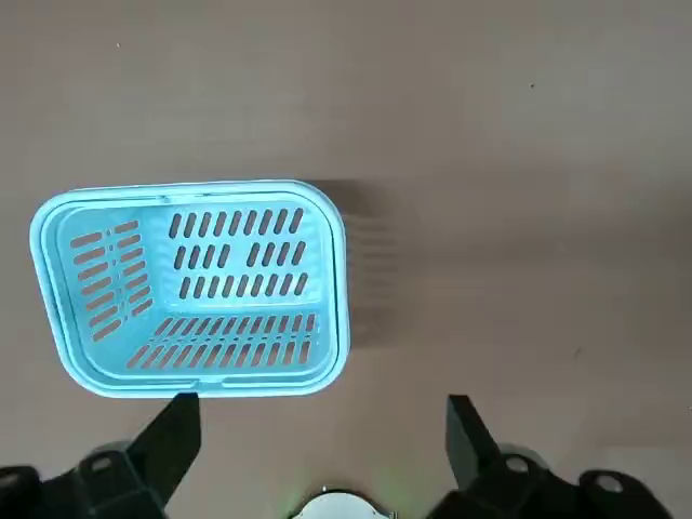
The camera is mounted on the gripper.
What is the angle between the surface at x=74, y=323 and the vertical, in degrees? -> 12 deg
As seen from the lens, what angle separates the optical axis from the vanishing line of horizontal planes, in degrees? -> 74 deg
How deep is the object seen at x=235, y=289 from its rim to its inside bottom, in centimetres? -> 18cm
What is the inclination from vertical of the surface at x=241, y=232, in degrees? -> 87 deg
